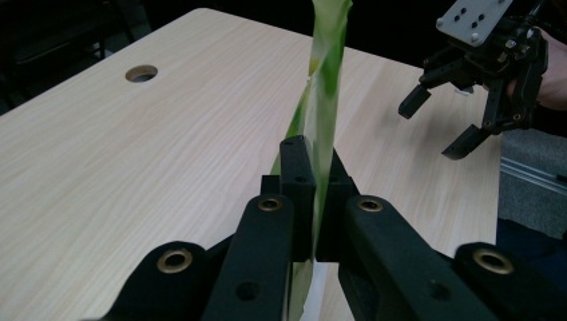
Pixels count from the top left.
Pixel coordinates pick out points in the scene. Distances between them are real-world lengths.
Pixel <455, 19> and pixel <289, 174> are 26.7 cm apart.
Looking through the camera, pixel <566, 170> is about 124.4 cm away.
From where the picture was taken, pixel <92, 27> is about 102.7 cm away.
